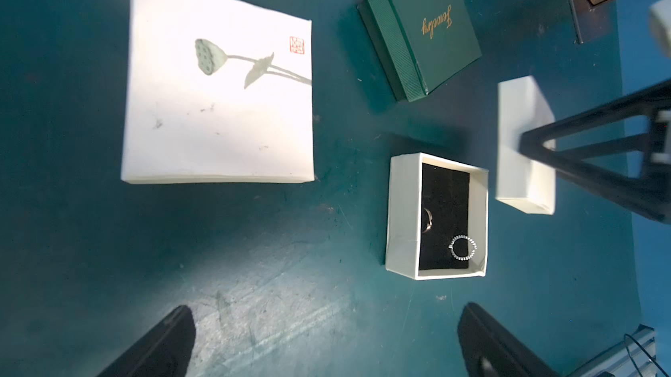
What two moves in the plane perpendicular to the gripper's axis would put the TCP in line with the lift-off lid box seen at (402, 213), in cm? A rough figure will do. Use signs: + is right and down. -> (6, 4)
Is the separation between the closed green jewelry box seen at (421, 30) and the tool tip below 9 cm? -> nope
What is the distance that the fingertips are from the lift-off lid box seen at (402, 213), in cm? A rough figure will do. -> 12
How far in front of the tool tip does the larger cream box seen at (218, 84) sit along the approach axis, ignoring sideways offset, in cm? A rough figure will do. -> 7
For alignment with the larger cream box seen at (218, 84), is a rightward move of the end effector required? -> nope
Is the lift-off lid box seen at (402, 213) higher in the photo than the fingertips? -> yep
